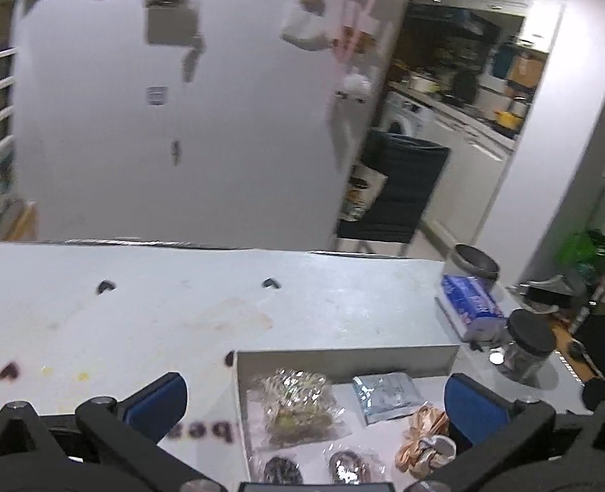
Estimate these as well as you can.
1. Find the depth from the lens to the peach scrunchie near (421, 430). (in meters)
0.390 metres.
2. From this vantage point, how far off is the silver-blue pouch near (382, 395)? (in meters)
0.451 metres.
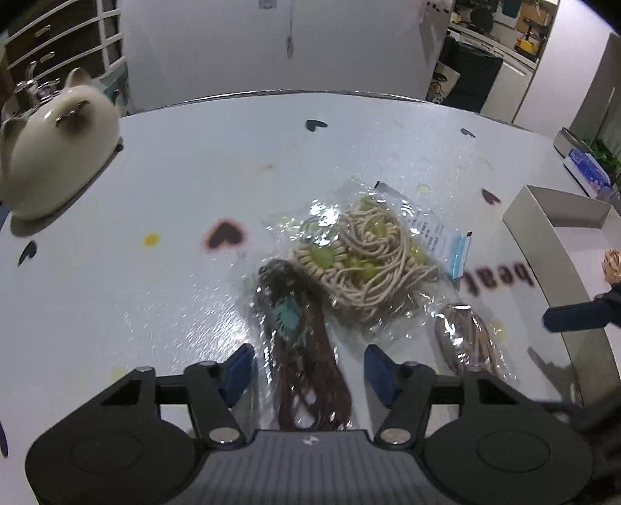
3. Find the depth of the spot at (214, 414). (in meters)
0.065 metres.
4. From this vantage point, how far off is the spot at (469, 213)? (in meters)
0.257 metres.
